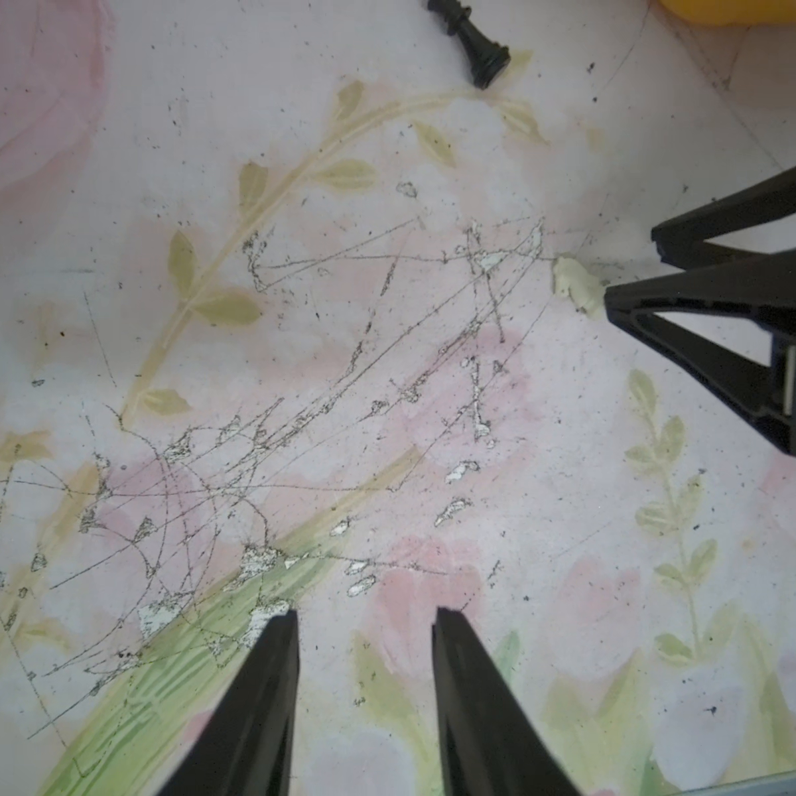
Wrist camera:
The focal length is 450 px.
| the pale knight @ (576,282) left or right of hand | right |
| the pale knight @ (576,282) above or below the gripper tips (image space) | above |
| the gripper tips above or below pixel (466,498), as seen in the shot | below |
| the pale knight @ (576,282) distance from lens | 8.7 inches |
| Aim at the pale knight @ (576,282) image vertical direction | up |
